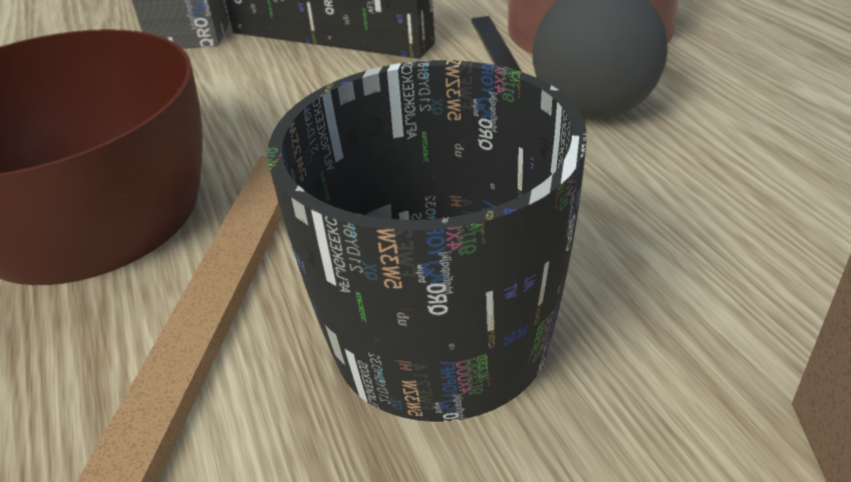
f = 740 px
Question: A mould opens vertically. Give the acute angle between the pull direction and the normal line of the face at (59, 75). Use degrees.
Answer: 82°

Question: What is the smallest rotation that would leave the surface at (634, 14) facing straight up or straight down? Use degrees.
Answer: 37°

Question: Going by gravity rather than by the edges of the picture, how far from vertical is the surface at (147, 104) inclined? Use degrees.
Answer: 14°

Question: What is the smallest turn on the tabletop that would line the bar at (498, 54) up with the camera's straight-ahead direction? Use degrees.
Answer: 6°

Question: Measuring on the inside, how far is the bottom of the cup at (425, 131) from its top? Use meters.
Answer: 0.084 meters

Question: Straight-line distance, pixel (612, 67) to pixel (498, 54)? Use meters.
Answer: 0.116 meters

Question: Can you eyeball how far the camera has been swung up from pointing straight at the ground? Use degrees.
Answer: 51°

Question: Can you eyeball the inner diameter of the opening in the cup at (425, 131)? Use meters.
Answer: 0.087 meters

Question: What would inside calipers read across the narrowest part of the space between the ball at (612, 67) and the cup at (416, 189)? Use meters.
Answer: 0.101 meters

